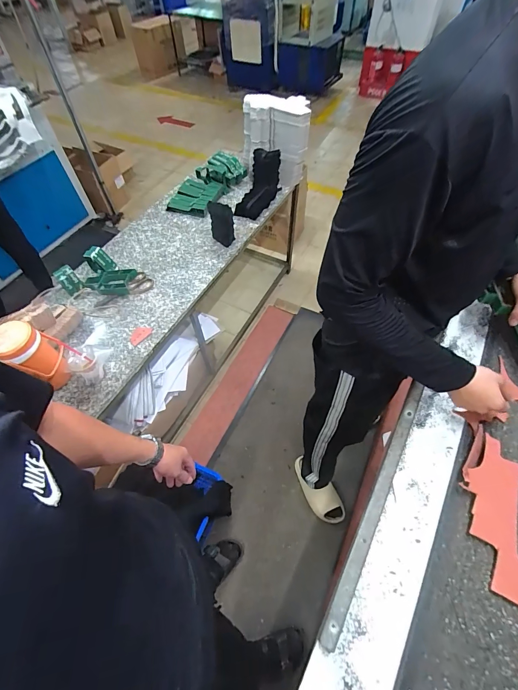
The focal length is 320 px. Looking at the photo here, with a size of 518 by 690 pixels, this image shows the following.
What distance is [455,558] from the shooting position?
513 millimetres

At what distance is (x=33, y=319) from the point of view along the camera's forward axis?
1.036 metres

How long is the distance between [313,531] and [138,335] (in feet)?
3.287

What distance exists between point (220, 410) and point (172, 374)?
1.156ft

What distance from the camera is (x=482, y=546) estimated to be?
515 millimetres

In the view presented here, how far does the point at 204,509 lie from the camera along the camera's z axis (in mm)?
1205

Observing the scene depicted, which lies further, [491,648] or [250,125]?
[250,125]

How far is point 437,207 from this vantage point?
394 millimetres

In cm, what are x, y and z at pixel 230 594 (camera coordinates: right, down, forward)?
(-10.4, 90.4, 116.6)

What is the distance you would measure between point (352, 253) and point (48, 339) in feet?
3.103

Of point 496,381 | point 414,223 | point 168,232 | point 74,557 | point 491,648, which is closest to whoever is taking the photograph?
point 74,557

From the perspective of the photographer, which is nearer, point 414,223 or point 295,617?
point 414,223

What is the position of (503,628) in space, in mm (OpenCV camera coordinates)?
(348, 404, 459)

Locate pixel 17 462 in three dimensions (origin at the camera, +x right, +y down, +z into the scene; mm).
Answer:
(-155, 75, 207)

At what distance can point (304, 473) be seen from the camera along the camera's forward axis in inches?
49.39

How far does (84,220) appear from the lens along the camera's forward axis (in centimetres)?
238.0

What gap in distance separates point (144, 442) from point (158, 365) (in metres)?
0.754

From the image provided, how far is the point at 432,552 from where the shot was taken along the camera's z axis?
525mm

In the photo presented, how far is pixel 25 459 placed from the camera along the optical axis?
212 millimetres

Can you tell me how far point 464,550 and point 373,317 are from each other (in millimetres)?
401

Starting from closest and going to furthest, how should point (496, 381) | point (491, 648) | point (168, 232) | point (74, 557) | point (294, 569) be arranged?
point (74, 557) → point (491, 648) → point (496, 381) → point (294, 569) → point (168, 232)

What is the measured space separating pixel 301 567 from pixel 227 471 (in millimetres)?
457
